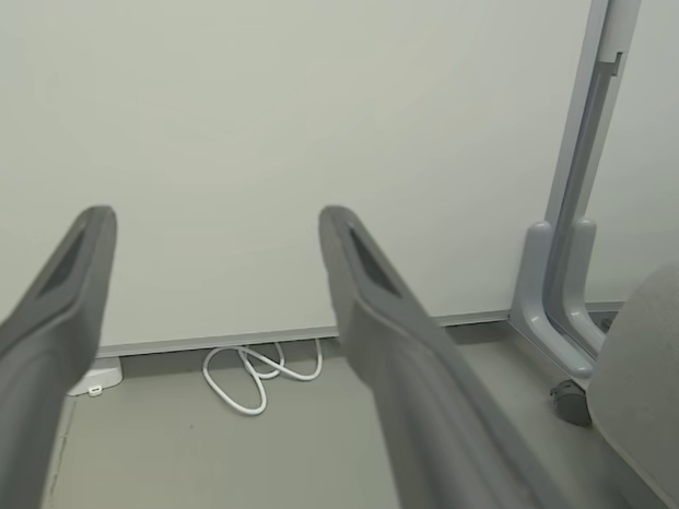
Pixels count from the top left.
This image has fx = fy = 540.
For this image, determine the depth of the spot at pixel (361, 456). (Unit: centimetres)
Maybe 79.6cm.
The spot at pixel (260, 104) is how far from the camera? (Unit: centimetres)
The camera is 70.0cm from the spot at pixel (260, 104).
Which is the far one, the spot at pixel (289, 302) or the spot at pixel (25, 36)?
The spot at pixel (289, 302) is farther.
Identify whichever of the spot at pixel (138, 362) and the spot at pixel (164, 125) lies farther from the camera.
The spot at pixel (138, 362), by depth.
